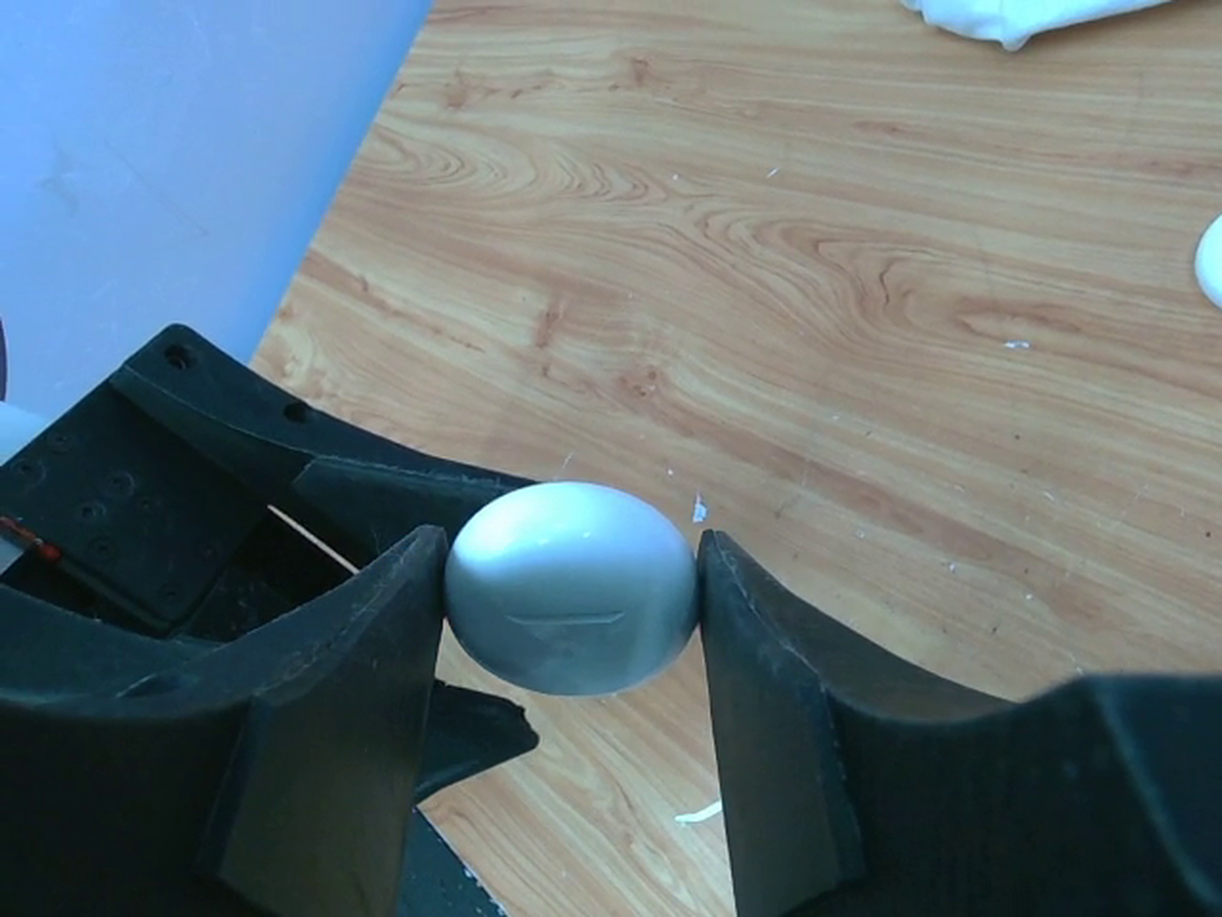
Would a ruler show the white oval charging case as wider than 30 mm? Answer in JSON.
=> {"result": true}
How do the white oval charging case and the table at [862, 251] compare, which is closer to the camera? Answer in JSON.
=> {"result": "white oval charging case"}
